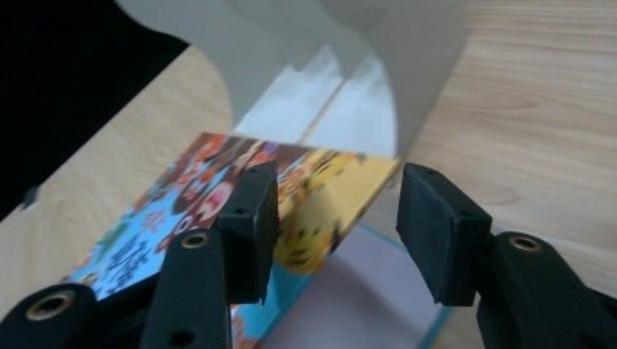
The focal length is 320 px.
Estimate the distance between the camera and the pale page located at (x=364, y=306). Roughly is fine. Say it as you would aloud.
=> Sixteen centimetres
closest to cam between the spot at (x=166, y=165) and the spot at (x=530, y=157)?
=> The spot at (x=530, y=157)
Depth of the spot at (x=197, y=266) from the viewer? Roughly is fine. Say it as you would aloud.
=> Six centimetres
How far into the scene is the spot at (x=169, y=335), counting from the camera? Roughly is fine. Say it as you would aloud.
=> Five centimetres
Tell me how much more distant the spot at (x=440, y=96) is than the spot at (x=472, y=166). Roughly is fine. Say it as you would aloud.
=> Four centimetres
What's the depth to the spot at (x=507, y=25)? Roughly is fine. Say it as you would aloud.
=> Twenty-three centimetres
